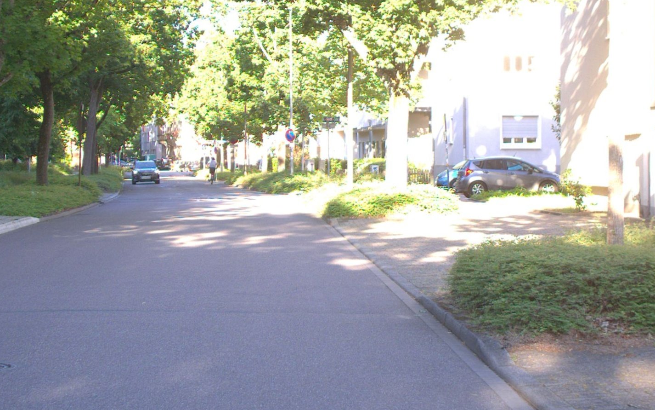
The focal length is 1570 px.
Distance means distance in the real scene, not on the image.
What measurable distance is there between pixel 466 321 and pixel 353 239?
14.9 metres

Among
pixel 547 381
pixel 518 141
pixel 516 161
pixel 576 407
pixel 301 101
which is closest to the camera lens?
pixel 576 407

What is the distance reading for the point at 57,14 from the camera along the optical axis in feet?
140

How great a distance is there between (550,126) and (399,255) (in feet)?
153

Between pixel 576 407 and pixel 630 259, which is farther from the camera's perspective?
pixel 630 259

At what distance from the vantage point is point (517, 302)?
13.5 metres

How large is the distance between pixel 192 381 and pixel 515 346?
2.83 meters

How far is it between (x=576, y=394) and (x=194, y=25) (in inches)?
2700

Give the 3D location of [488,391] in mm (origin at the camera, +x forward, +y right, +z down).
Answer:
(11336, 1152, 1324)

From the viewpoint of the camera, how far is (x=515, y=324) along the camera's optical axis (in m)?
13.1

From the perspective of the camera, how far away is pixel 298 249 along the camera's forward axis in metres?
26.3

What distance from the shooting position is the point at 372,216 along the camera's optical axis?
36.4m

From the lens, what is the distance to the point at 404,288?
63.4ft

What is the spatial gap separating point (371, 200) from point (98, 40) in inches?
392

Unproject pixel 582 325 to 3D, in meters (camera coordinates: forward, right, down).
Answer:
(12.83, 2.07, 0.97)

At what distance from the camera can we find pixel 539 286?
13211mm

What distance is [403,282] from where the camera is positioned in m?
20.1

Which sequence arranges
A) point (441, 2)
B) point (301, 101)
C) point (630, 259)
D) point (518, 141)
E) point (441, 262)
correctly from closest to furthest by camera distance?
point (630, 259)
point (441, 262)
point (441, 2)
point (518, 141)
point (301, 101)

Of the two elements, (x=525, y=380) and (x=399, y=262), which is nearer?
(x=525, y=380)

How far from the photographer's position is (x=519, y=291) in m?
13.3

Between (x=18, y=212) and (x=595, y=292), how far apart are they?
2537 centimetres

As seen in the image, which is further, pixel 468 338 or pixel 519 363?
pixel 468 338

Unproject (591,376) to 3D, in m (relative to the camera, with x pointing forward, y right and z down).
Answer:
(11.66, 1.94, 1.25)
